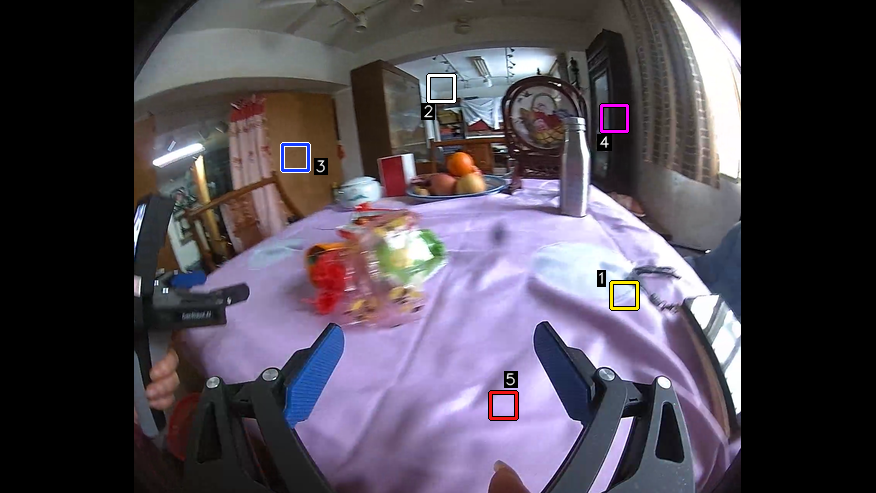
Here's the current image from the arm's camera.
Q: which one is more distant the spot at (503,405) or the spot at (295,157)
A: The spot at (295,157).
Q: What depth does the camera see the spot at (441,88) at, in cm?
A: 421.3 cm.
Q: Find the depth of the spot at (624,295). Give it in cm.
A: 19.1 cm.
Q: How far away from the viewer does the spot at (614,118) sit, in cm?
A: 114.8 cm.
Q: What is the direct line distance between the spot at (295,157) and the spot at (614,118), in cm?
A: 275.9 cm.
